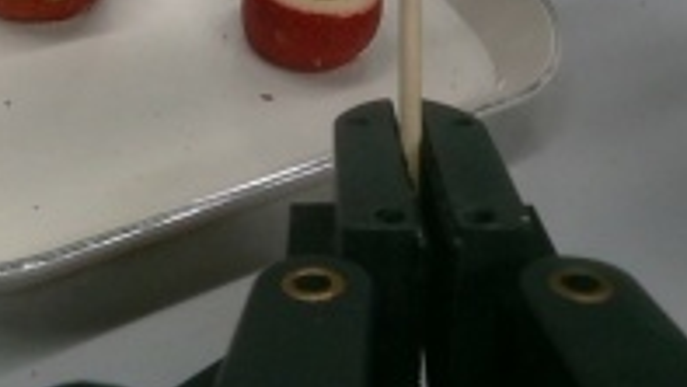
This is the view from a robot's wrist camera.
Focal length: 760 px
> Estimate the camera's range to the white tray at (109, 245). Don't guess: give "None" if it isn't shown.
Its depth is about 0.109 m.
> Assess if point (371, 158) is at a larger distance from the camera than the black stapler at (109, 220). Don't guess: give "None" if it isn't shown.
None
